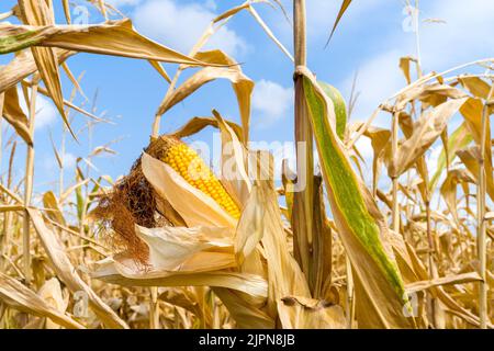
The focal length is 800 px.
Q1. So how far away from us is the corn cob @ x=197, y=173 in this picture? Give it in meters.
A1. 1.010 meters, roughly.

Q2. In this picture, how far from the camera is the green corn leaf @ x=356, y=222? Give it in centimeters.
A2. I'd say 82.2 centimeters.

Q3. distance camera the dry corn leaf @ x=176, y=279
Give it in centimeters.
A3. The depth is 91.1 centimeters.

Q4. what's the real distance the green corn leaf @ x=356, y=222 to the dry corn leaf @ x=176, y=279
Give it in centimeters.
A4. I'd say 22.5 centimeters.

